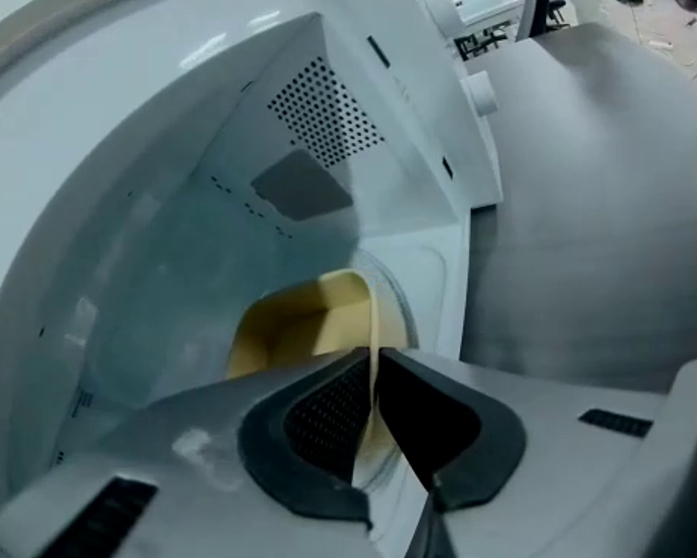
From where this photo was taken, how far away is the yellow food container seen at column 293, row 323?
Roughly 19.5 cm
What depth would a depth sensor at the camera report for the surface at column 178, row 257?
Roughly 23.8 cm
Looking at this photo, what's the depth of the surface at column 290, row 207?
Roughly 23.1 cm
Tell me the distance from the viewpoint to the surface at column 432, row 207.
Roughly 16.6 cm
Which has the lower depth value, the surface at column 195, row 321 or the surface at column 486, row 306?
The surface at column 486, row 306
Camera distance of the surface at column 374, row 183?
Roughly 16.1 cm
